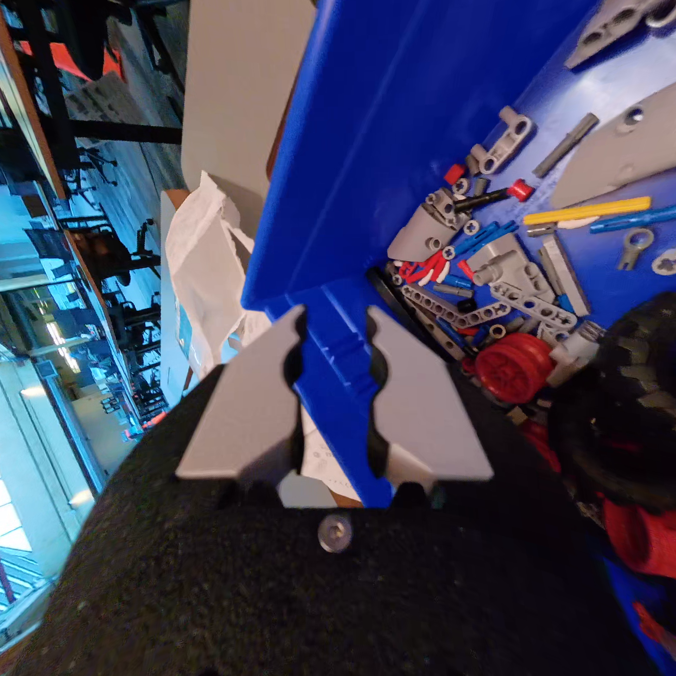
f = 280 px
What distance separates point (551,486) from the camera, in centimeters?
6.1 centimeters

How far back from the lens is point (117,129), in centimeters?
157.4 centimeters

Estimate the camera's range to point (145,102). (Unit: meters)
2.079 meters

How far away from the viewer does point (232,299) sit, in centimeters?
35.1 centimeters

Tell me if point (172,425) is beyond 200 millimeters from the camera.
No

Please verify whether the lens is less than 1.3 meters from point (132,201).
No

